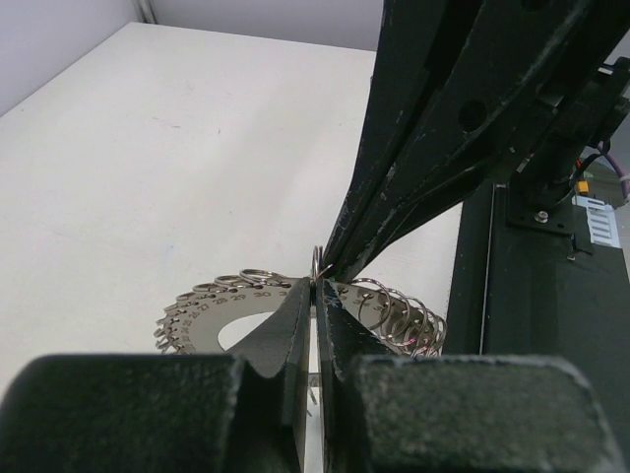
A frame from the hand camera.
More than 300 mm between the camera and the flat grey numbered disc @ 198,319?
(1) Yes
(2) No
2
does the spot at 486,260 sit further than 600 mm away from the lens
(1) Yes
(2) No
2
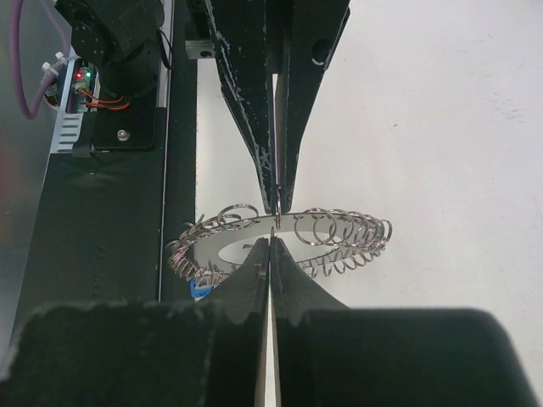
More than 16 mm between the camera and the spot at 352,327?
(1) Yes
(2) No
1
does the spot at 473,66 sit further than 350 mm away from the lens
(1) Yes
(2) No
1
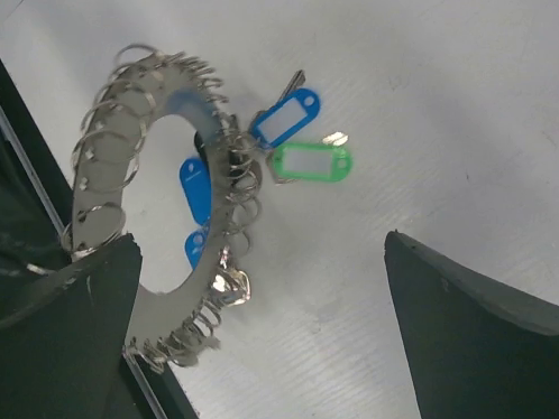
More than 590 mm between the camera and the green-headed key @ 312,159?
(1) No
(2) Yes
1
does the white table @ 445,54 sit further than 100 mm away from the lens
(1) Yes
(2) No
1
